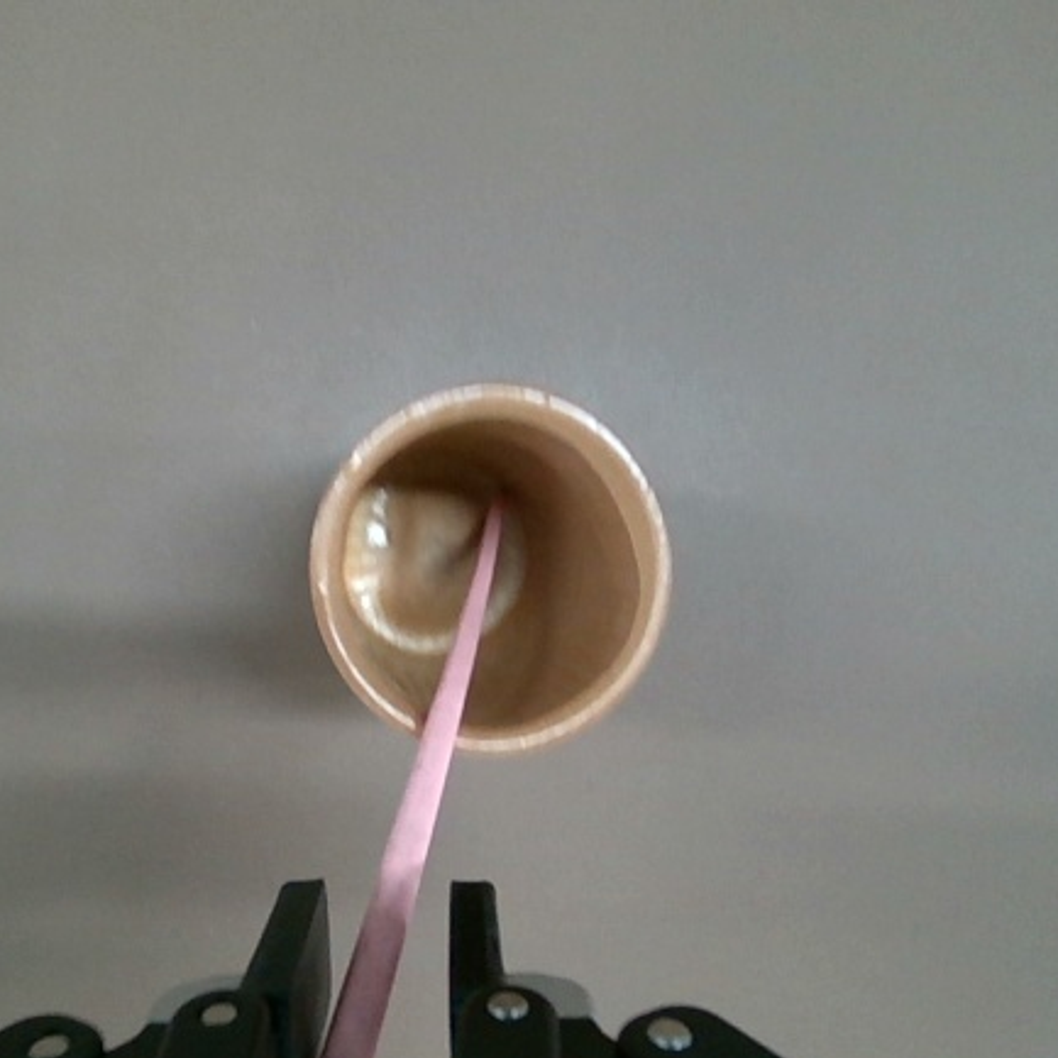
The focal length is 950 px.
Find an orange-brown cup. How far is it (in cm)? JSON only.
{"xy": [582, 580], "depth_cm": 25.6}
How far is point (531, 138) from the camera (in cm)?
32.4
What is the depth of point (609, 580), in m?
0.235
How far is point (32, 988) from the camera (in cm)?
32.4
